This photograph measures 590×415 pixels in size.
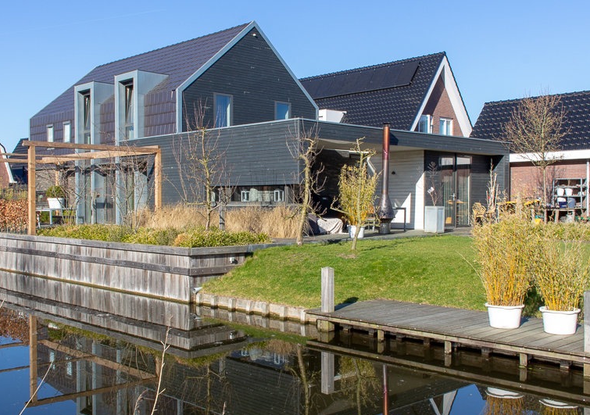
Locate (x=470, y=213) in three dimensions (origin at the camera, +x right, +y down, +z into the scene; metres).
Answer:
(5.91, 0.21, 23.98)

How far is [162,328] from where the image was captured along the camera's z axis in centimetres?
1083

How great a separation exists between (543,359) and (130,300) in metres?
7.86

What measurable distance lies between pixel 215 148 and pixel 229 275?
288 inches

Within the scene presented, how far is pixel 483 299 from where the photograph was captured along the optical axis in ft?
33.5

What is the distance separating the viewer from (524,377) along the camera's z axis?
758 centimetres

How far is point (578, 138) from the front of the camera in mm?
25856

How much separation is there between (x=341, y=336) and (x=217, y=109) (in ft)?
55.3

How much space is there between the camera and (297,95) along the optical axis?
92.1 ft

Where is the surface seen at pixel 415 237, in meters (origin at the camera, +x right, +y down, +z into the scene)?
(2.97, 0.75, 17.50)

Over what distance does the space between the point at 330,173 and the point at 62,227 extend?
876cm

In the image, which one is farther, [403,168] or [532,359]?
[403,168]

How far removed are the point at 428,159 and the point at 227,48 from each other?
27.2ft

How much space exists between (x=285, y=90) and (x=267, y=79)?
37.1 inches

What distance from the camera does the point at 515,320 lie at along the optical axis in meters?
8.50

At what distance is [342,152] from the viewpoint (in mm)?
23051

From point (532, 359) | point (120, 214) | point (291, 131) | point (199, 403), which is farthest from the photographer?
point (120, 214)

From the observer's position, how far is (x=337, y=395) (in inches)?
281

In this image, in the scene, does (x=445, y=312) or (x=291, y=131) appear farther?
(x=291, y=131)

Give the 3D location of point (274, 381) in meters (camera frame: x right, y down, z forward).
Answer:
(-0.22, 1.90, 7.71)

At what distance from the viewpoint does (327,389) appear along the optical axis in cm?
737

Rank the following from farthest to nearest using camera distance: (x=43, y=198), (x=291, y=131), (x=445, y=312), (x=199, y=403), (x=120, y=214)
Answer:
(x=43, y=198) → (x=120, y=214) → (x=291, y=131) → (x=445, y=312) → (x=199, y=403)

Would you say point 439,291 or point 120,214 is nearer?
point 439,291
